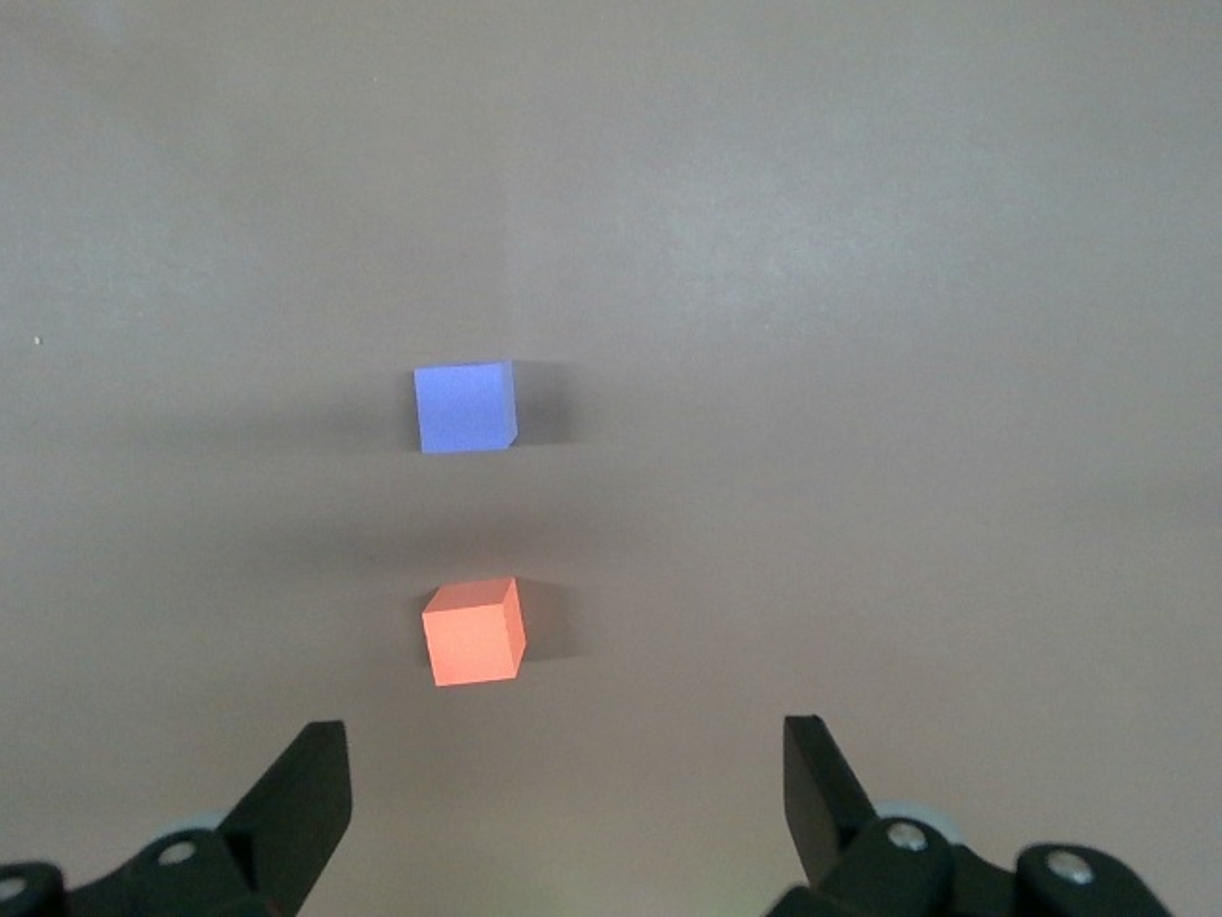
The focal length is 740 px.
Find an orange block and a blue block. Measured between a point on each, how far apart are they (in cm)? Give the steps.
Orange block: at (472, 619), depth ≈ 54.9 cm
Blue block: at (464, 402), depth ≈ 51.2 cm
Gap across the image ≈ 15.9 cm
Depth gap = 54.9 - 51.2 = 3.7 cm
Distance = √(gap across the image² + depth gap²) = √(15.9² + 3.7²) = 16.3 cm
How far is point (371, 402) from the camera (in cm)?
57.7
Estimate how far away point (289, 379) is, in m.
0.575
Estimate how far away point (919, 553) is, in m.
0.594
